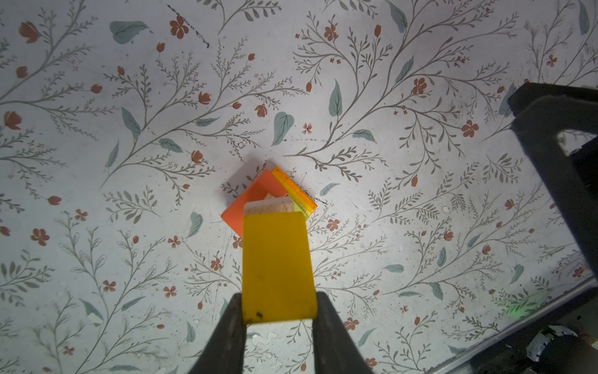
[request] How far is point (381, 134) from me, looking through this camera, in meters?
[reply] The depth is 0.224m.
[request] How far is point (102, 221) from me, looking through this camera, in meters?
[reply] The depth is 0.213m.
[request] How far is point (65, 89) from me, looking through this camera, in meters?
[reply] The depth is 0.192m.
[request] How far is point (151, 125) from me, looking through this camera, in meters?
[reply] The depth is 0.203m.
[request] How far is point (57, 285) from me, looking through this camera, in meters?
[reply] The depth is 0.220m.
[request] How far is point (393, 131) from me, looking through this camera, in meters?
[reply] The depth is 0.224m.
